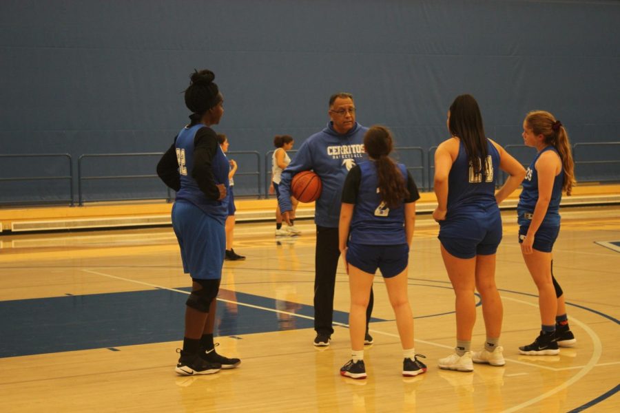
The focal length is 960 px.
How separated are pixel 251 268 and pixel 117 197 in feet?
32.4

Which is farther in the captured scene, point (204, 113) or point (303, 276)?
point (303, 276)

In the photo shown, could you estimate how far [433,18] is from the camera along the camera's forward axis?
26531 mm

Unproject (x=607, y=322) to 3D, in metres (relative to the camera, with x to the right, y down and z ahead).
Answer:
(2.65, 1.03, 8.55)

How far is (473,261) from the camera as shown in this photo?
21.8 feet

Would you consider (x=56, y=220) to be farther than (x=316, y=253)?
Yes

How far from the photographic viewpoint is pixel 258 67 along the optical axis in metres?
24.5

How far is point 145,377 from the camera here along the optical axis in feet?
22.0

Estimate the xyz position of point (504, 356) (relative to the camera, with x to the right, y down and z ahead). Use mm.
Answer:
(1465, 1133, 7238)

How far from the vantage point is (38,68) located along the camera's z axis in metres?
22.0

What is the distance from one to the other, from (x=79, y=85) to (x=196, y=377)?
55.4 feet

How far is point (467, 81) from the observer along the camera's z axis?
27.0 m

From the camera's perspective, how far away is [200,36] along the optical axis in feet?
77.6

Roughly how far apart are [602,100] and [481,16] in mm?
4733

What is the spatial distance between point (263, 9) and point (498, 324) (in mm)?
18765

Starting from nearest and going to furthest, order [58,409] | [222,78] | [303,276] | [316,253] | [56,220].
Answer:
[58,409] → [316,253] → [303,276] → [56,220] → [222,78]

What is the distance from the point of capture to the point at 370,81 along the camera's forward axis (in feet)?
84.9

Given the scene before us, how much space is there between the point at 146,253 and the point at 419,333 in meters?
7.87

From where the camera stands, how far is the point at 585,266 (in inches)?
492

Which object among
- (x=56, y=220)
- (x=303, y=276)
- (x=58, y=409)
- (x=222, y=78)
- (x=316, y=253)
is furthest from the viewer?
(x=222, y=78)

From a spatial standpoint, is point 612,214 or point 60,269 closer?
point 60,269

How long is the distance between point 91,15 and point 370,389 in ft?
58.5

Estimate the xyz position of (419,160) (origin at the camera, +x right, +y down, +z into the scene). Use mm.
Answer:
(2914, -1215, 25500)
